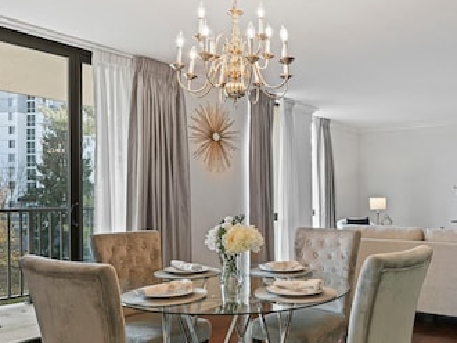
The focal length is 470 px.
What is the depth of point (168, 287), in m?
2.097
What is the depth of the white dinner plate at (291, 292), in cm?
206.4
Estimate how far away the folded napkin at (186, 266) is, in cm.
265.4
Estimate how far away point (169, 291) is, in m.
2.062
